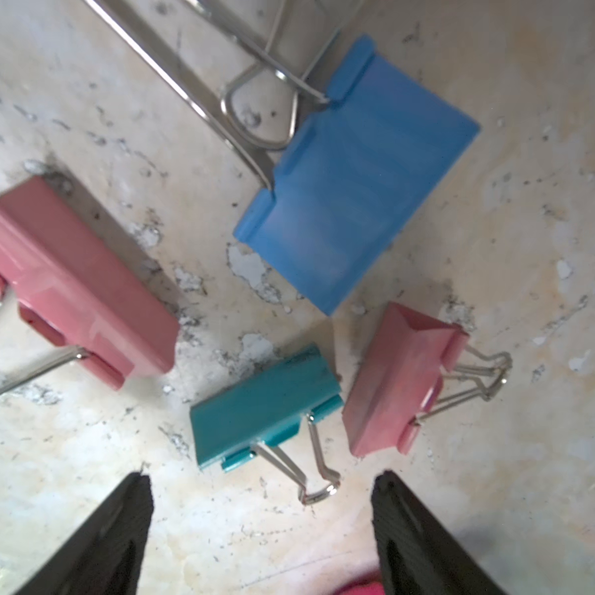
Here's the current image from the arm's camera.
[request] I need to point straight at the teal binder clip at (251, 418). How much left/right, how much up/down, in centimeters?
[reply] Left by 0.6 cm / up by 0.8 cm
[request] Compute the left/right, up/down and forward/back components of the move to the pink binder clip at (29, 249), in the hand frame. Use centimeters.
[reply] Left by 4.9 cm / up by 6.6 cm / forward by 0.3 cm
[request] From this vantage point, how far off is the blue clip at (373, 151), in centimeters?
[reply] 7.7 cm
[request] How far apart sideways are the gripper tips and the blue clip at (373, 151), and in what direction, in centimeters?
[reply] Right by 2.4 cm
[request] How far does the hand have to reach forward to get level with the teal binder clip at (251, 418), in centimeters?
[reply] 1.7 cm
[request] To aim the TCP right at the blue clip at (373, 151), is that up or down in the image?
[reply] Up
